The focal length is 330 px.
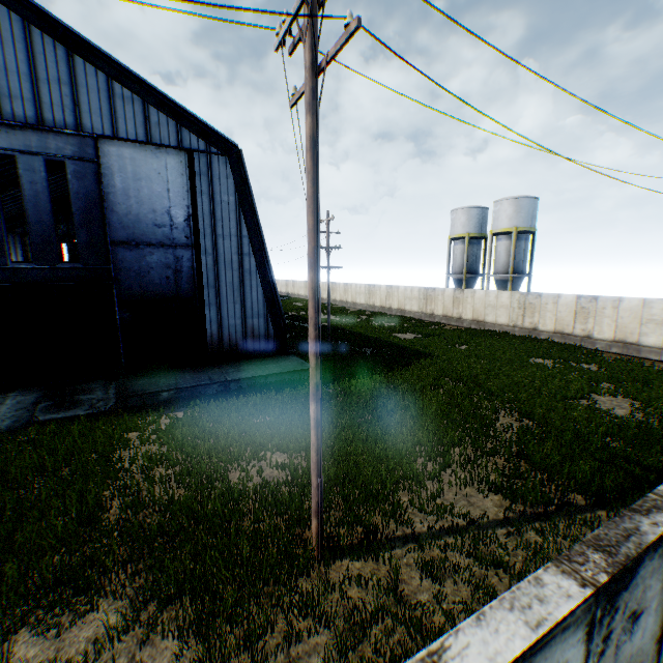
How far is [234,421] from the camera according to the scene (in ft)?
38.6

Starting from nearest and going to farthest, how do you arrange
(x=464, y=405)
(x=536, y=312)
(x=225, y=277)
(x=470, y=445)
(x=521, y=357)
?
(x=470, y=445) → (x=464, y=405) → (x=225, y=277) → (x=521, y=357) → (x=536, y=312)

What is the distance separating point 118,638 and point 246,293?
48.8 feet

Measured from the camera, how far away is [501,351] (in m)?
21.5

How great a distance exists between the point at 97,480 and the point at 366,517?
706 cm

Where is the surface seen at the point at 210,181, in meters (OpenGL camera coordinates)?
(-6.01, 7.46, -16.52)

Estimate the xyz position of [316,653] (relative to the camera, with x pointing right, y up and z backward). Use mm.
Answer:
(-219, -4689, -4832)

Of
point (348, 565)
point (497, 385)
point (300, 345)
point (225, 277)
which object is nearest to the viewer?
point (348, 565)

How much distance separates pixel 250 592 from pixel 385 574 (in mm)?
2422

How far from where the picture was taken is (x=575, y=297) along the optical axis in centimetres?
2347

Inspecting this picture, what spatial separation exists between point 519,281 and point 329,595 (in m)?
36.5

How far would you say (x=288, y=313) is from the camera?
145ft

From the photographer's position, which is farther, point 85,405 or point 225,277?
point 225,277

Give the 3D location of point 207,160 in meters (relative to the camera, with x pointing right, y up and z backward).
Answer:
(-6.09, 8.43, -16.30)

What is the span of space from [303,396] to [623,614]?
12604 mm

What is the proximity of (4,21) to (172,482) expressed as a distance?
707 inches

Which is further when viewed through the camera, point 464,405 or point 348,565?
point 464,405

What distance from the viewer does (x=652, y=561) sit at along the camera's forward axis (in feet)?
7.01

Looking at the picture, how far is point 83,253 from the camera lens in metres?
14.5

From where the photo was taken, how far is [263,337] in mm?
19016

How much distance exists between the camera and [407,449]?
1005cm

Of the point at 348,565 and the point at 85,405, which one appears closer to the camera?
the point at 348,565

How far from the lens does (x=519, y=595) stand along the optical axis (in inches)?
67.9
